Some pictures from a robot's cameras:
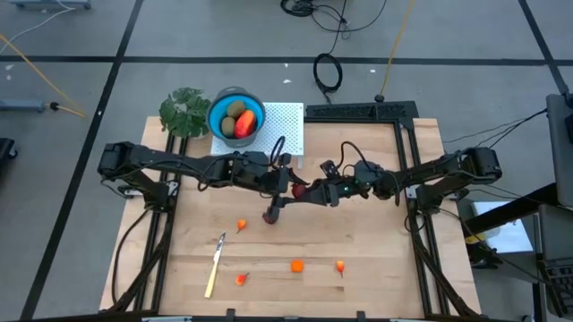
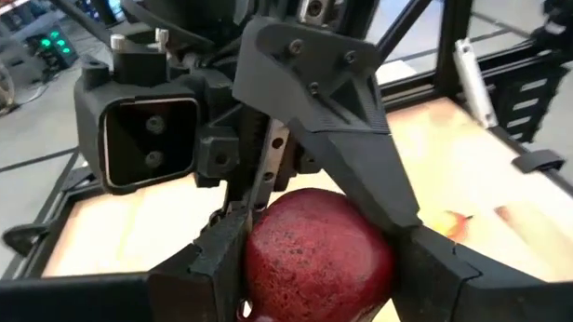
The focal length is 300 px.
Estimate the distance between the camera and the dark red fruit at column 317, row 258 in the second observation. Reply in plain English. The camera is separated from the dark red fruit at column 317, row 258 in the second observation by 7.3cm.
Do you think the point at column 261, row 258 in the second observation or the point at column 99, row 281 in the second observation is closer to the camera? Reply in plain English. Of the two, the point at column 261, row 258 in the second observation and the point at column 99, row 281 in the second observation, the one nearest the camera is the point at column 99, row 281 in the second observation.
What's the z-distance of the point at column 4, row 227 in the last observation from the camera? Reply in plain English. From the lens, the point at column 4, row 227 in the last observation is about 191.6cm away.
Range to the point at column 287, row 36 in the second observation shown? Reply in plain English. As far as I can tell, the point at column 287, row 36 in the second observation shown is 10.5cm from the camera.
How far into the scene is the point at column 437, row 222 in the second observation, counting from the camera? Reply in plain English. From where the picture was taken, the point at column 437, row 222 in the second observation is about 36.2cm away.
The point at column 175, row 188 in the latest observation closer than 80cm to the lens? Yep
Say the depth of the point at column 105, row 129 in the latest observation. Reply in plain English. The camera is separated from the point at column 105, row 129 in the latest observation by 11.5cm.
